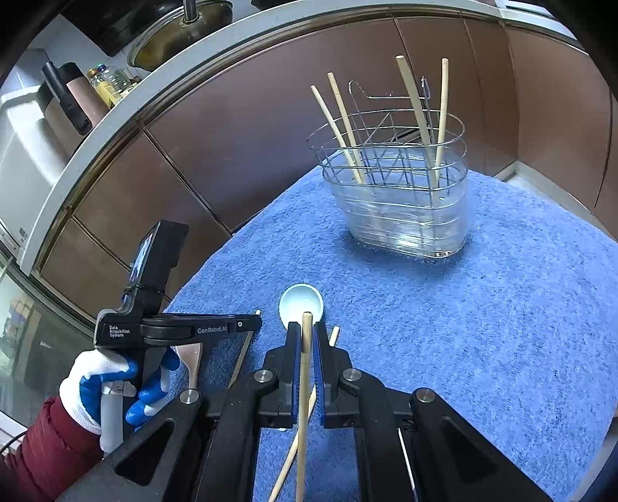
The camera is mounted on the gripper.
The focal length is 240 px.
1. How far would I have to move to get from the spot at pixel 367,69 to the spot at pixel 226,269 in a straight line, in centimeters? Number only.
48.7
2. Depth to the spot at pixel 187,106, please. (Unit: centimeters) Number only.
30.6
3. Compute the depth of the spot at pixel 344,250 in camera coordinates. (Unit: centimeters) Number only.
29.1
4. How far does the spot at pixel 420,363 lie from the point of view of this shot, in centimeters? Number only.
17.6
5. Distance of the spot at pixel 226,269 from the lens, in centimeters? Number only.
37.0
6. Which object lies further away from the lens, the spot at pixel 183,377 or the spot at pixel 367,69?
spot at pixel 367,69
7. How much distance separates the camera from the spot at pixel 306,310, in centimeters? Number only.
24.3
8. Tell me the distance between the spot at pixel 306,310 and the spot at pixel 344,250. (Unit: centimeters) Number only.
9.4
